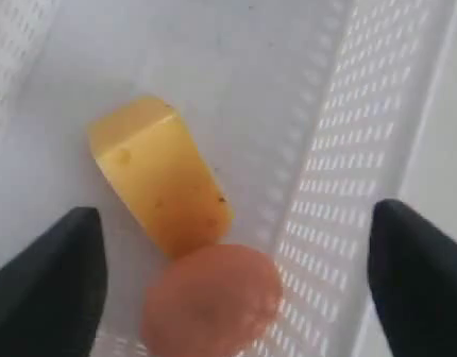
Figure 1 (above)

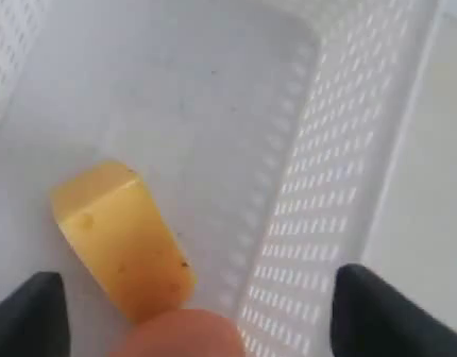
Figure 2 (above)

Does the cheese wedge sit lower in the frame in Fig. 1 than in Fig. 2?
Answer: No.
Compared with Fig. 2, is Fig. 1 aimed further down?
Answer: Yes.
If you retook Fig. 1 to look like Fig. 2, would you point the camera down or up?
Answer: Up.
